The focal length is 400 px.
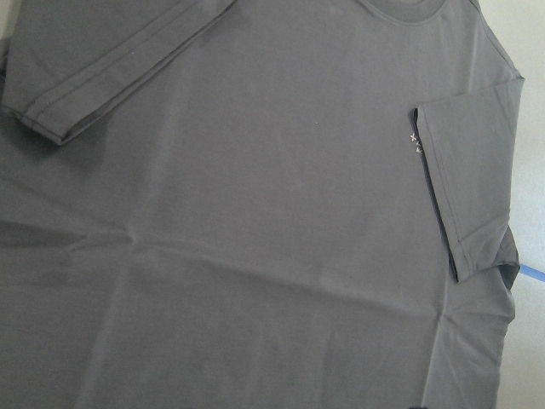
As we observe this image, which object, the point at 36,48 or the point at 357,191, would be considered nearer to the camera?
the point at 36,48

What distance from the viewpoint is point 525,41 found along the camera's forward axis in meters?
0.488

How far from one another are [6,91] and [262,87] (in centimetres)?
16.3

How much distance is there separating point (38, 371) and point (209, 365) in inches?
3.86

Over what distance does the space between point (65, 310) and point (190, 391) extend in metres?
0.093

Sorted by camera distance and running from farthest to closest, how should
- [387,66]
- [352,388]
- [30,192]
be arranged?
[387,66] > [352,388] > [30,192]

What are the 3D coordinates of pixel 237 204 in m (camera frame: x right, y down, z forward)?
(-0.025, -0.001, 0.279)

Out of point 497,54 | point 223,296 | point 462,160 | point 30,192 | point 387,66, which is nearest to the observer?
point 30,192

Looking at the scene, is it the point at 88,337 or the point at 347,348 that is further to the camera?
the point at 347,348

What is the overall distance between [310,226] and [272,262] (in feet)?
0.141

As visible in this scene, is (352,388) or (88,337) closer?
(88,337)

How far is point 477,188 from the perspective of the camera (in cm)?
40.7

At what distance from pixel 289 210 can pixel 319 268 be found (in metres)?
0.053

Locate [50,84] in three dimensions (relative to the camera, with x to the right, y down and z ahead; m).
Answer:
(-0.124, -0.068, 0.220)

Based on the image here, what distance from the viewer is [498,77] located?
449 millimetres

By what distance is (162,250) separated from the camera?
0.251 metres

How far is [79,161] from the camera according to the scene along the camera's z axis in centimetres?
23.1

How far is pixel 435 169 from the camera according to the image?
0.382 metres

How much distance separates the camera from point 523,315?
0.444 meters

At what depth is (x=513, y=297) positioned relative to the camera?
0.421 m

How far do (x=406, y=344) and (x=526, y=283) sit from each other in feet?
0.669

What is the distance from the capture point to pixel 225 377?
26.5cm

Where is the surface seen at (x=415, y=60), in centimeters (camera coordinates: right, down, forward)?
(13.8, -14.2, 38.3)
